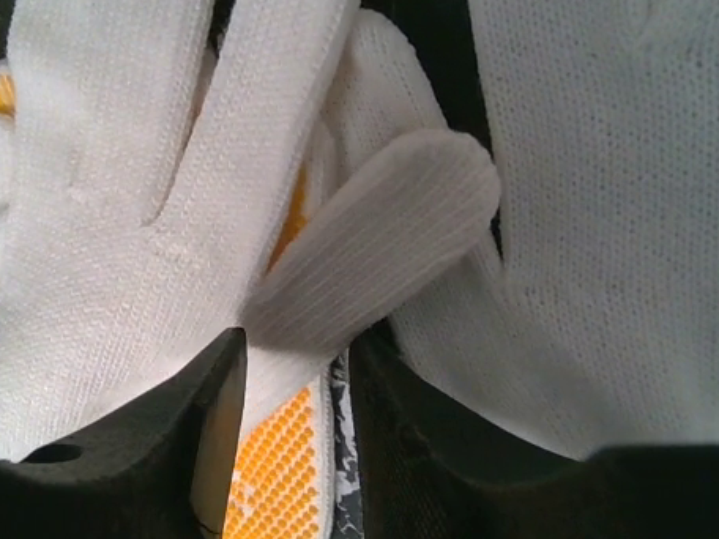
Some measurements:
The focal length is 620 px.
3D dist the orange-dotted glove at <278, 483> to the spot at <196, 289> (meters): 0.070
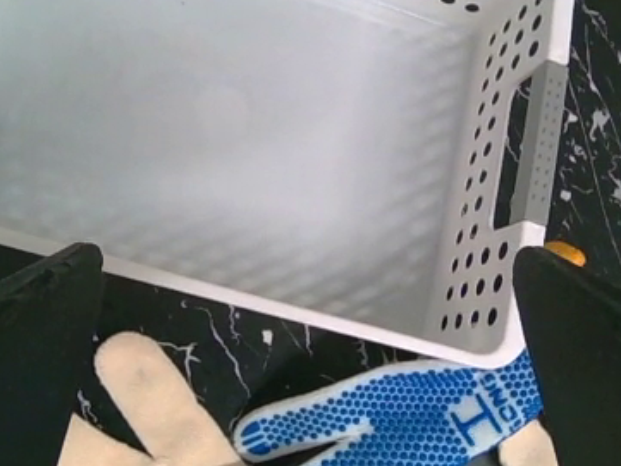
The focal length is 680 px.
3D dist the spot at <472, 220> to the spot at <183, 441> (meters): 0.173
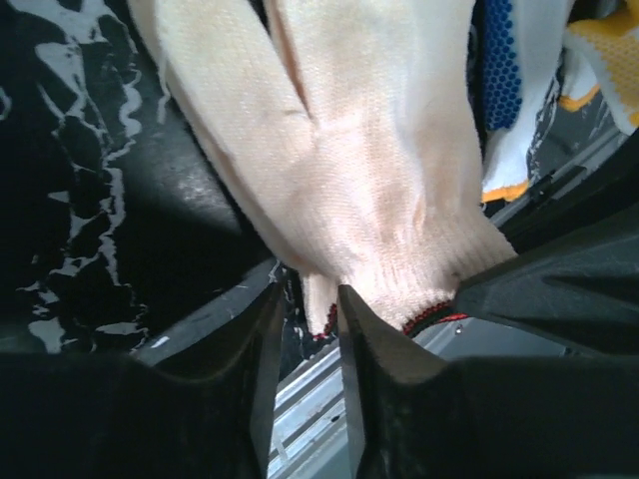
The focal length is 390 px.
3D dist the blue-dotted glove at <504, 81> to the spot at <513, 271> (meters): 0.110
